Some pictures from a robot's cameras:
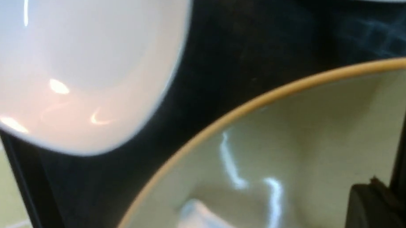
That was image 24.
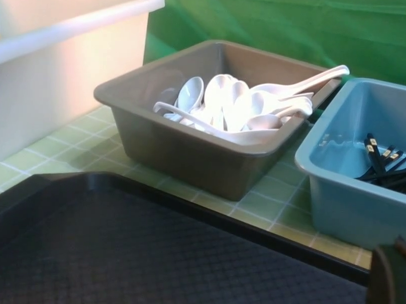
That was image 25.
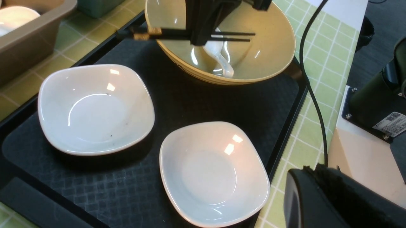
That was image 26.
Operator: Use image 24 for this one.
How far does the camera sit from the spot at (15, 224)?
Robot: The camera is 26.0 centimetres from the spot at (15, 224).
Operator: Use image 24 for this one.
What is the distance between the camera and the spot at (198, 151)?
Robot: I'd estimate 15.4 centimetres.
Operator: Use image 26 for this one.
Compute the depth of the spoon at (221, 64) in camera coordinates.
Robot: Somewhere near 38.5 centimetres.
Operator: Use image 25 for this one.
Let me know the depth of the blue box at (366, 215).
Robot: About 41.1 centimetres.
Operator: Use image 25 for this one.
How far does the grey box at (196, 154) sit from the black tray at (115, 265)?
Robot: approx 13.8 centimetres
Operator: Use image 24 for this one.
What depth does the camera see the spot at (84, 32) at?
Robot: Around 22.4 centimetres.
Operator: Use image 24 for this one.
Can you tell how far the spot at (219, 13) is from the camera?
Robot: About 20.4 centimetres from the camera.
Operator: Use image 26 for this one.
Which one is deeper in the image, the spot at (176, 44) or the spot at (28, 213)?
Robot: The spot at (176, 44), it's more distant.
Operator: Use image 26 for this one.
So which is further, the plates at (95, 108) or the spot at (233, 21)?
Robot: The spot at (233, 21) is the more distant one.
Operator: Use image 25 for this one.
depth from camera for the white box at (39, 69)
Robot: About 52.1 centimetres.
